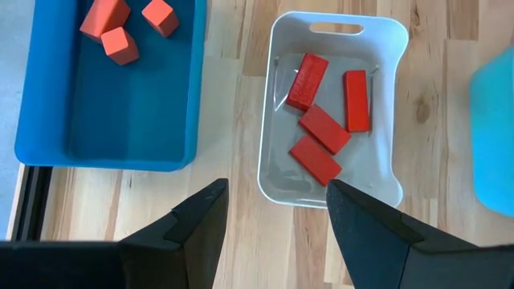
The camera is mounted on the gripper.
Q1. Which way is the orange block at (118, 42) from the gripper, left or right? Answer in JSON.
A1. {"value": "left"}

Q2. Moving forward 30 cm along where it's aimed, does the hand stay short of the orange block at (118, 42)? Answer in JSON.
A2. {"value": false}

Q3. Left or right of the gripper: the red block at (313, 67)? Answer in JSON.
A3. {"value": "right"}

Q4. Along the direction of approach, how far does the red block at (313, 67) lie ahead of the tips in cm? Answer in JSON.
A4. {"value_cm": 22.2}

